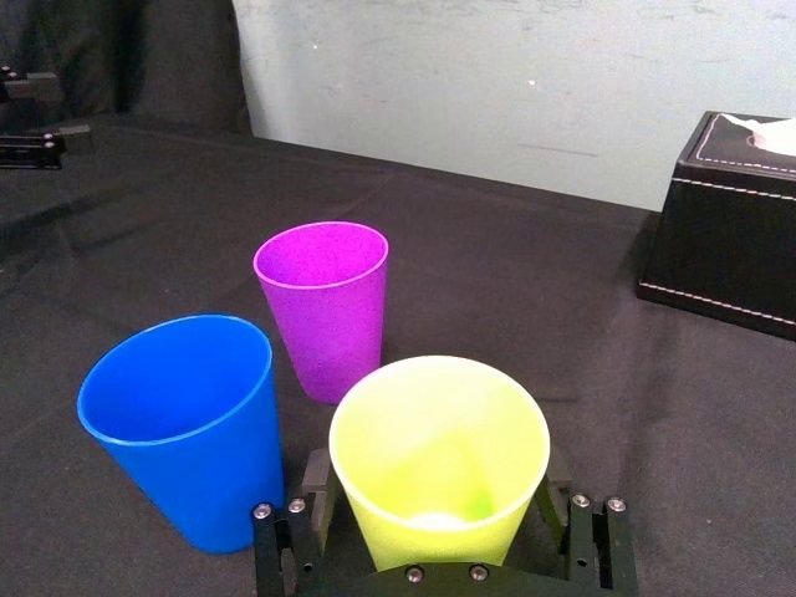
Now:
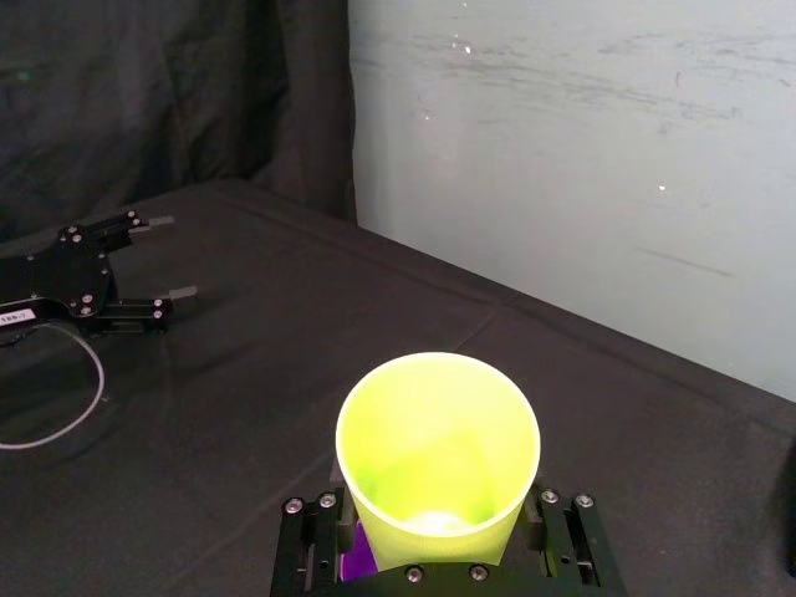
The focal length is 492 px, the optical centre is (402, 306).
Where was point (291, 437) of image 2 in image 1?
[206, 273]
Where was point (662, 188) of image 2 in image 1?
[532, 83]
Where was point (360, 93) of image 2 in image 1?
[244, 29]
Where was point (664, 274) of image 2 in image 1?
[543, 165]
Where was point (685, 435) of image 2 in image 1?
[560, 234]
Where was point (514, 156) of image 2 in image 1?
[400, 72]
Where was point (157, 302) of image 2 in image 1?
[47, 135]
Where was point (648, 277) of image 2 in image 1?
[530, 171]
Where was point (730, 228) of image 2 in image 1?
[590, 110]
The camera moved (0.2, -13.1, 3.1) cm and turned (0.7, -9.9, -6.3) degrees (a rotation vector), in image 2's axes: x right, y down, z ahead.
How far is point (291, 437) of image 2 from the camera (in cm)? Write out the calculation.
Match in image 1: (206, 273)
Lens distortion: small
Without the rotation = (206, 273) rotated by (-0.7, 9.9, 6.3) degrees = (303, 265)
Parallax in y = 265 - 437 = -172 px
Pixels from centre = 265 - 306 = -41 px
Depth = (focal length * move down - pixels from centre * move ahead) / parallax = (492 * (-13.1) - (-41) * 3.1) / (-172) = (-6445.2 - (-127.1)) / (-172) = -6318.1 / (-172) = 36.7 cm
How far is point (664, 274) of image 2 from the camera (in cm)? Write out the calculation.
Match in image 1: (543, 165)
Lens distortion: small
Without the rotation = (543, 165) rotated by (-0.7, 9.9, 6.3) degrees = (656, 184)
Parallax in y = 184 - 274 = -90 px
Pixels from centre = 184 - 306 = -122 px
Depth = (focal length * move down - pixels from centre * move ahead) / parallax = (492 * (-13.1) - (-122) * 3.1) / (-90) = (-6445.2 - (-378.2)) / (-90) = -6067 / (-90) = 67.4 cm
